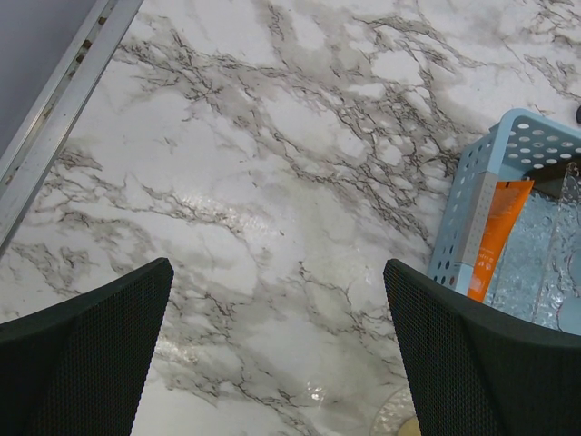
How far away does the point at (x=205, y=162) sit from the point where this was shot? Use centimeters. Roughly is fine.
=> 34 cm
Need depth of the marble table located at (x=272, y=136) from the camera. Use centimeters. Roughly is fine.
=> 35 cm
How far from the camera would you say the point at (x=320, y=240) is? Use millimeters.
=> 348 mm
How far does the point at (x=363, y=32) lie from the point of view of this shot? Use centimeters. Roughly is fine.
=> 38 cm
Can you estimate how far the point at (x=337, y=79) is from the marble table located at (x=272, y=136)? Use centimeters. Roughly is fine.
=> 9 cm
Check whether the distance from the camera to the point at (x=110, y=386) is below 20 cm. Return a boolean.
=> true
